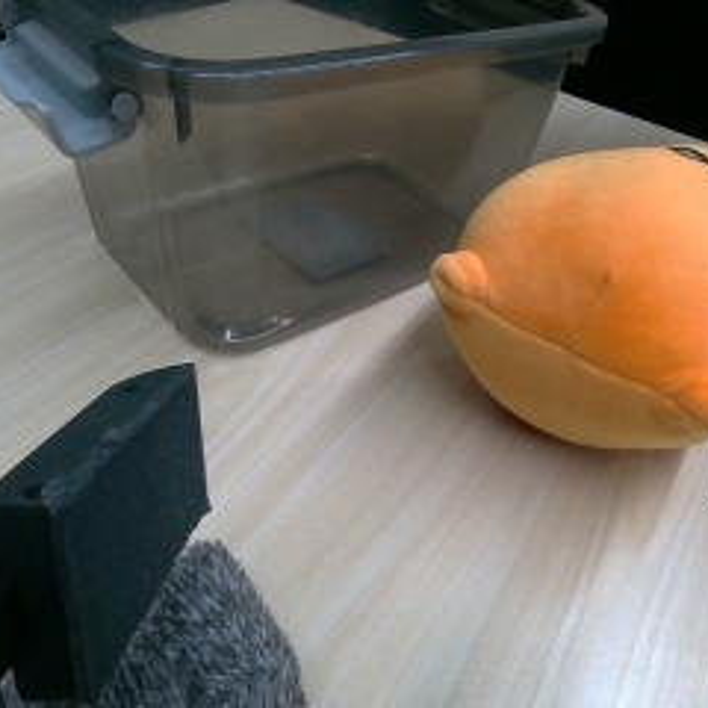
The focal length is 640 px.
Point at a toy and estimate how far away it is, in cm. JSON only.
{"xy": [615, 302], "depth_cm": 20.7}
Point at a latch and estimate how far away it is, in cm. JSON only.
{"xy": [42, 81], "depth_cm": 19.9}
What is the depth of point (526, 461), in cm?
26.0
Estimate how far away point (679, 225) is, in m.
0.213
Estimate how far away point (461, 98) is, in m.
0.266
